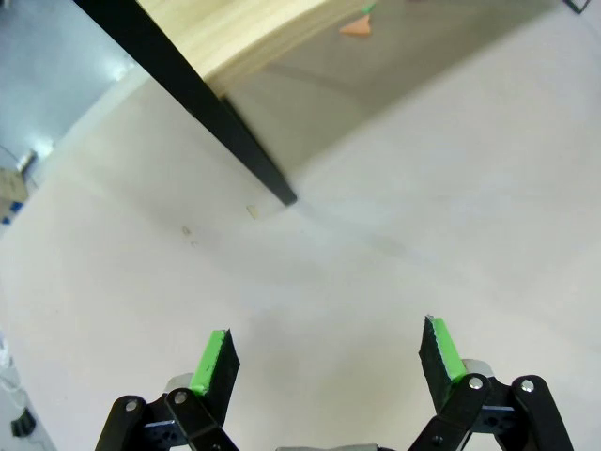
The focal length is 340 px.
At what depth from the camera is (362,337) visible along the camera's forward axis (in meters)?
0.240

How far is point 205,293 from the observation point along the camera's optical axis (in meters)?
0.262

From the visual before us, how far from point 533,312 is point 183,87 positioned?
272 mm

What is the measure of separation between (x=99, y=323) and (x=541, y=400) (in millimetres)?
335

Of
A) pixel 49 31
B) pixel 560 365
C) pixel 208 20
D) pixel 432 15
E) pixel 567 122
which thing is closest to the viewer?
pixel 208 20

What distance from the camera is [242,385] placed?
248 millimetres

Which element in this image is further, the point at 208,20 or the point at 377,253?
the point at 377,253

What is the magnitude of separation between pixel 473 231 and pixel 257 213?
167 millimetres

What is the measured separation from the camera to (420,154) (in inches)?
9.84

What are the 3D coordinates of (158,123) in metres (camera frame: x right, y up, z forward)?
(-0.139, 0.102, 0.292)

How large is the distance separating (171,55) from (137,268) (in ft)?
0.770

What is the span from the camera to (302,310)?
249mm

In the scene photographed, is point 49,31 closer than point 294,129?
No

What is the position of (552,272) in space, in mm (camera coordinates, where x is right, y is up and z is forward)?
(198, -33, 221)

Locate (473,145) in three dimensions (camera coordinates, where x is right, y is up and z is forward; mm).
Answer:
(135, 69, 244)

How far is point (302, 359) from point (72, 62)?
6.997 ft

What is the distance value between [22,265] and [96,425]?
0.669 feet

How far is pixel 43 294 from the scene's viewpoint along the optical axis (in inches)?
11.49

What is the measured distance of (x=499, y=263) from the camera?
0.230m

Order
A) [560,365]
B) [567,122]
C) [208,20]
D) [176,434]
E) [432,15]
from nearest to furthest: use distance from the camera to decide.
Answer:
1. [176,434]
2. [208,20]
3. [560,365]
4. [567,122]
5. [432,15]

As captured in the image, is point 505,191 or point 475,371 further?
point 505,191

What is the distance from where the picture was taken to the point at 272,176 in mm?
203

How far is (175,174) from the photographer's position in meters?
0.281
